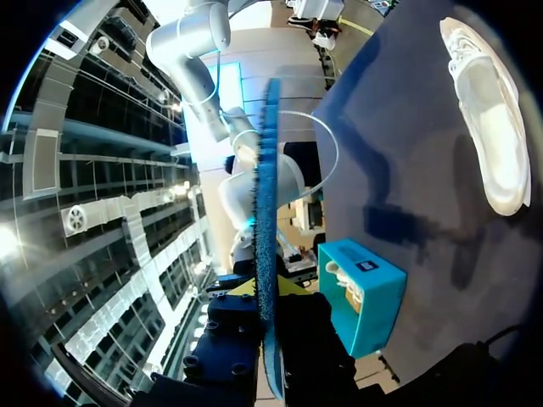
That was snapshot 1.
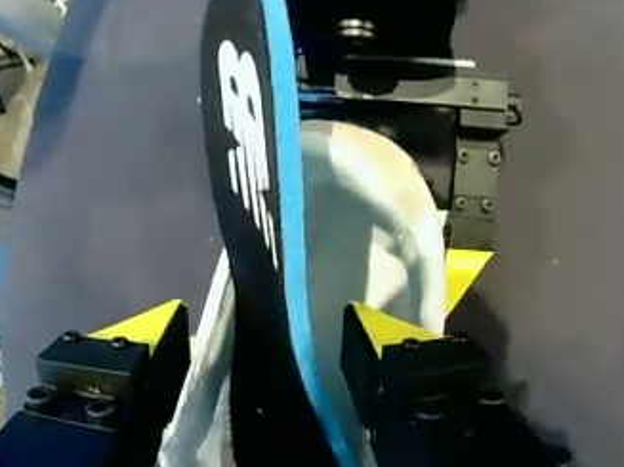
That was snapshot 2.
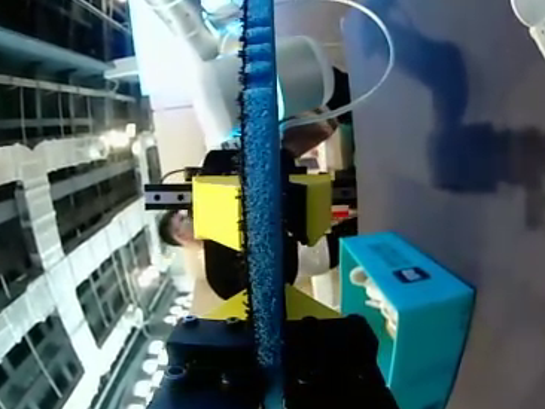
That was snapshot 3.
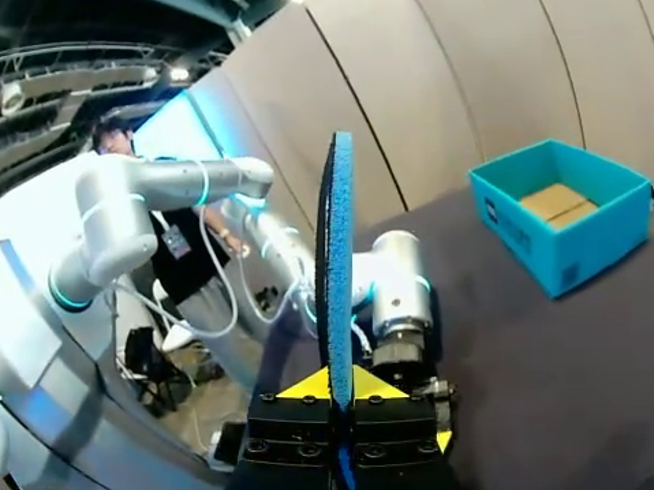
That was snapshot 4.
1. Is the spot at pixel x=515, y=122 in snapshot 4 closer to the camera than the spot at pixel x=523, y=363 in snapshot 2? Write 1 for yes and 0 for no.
0
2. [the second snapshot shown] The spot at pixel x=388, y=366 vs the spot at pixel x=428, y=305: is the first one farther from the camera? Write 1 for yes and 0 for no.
0
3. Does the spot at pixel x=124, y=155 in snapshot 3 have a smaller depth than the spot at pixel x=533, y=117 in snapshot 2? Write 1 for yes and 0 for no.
0
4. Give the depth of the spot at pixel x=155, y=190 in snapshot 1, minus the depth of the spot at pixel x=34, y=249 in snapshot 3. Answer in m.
1.01 metres
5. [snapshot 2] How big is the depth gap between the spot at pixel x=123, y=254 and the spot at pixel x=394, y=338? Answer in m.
0.17 metres
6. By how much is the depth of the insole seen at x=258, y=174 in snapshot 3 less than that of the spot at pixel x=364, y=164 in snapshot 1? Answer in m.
0.45 metres
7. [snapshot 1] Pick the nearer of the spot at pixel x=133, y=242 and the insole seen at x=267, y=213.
the insole seen at x=267, y=213
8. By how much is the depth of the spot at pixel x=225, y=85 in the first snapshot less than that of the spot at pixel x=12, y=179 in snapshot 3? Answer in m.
1.85 metres
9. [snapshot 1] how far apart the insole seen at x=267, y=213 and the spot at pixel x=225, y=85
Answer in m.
1.94 metres
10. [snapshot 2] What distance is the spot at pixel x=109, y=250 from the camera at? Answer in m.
0.27 metres
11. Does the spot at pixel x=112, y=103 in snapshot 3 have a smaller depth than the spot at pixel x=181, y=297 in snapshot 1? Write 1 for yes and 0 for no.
0
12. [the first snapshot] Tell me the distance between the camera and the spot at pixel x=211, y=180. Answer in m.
2.26 metres
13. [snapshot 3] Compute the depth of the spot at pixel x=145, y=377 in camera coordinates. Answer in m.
5.29 metres
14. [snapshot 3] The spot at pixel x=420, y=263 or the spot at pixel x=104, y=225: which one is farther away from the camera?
the spot at pixel x=104, y=225
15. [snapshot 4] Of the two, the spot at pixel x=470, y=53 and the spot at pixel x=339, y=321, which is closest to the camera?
the spot at pixel x=339, y=321
